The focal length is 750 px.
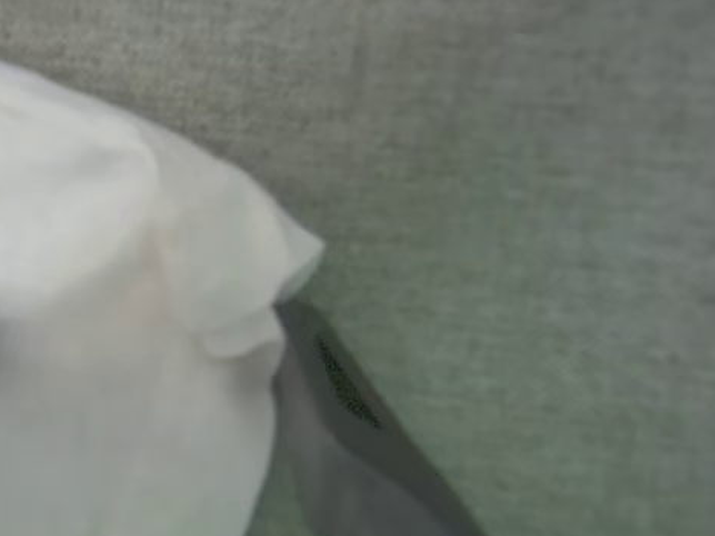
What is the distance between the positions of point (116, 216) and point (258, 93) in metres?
0.02

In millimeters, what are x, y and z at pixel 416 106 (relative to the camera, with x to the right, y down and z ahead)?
(7, -20, 97)

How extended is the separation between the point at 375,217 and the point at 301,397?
2.4 cm

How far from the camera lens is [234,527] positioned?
3.80 inches

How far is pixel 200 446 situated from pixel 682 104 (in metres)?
0.07

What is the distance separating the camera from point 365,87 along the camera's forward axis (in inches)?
3.77

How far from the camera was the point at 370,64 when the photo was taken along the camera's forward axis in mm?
96

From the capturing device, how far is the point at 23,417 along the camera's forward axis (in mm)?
90

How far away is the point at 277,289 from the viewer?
9.3 centimetres

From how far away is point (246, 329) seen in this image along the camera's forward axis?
94mm

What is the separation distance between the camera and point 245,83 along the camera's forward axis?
3.65 inches

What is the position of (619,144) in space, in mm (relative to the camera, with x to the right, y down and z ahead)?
(30, -15, 103)

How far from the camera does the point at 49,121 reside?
86 mm

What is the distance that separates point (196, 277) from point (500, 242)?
37mm

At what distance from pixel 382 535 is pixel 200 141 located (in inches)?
1.94

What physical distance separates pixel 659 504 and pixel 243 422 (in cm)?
5.2

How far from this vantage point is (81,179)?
0.290ft

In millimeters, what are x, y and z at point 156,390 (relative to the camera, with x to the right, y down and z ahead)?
(-25, 16, 93)
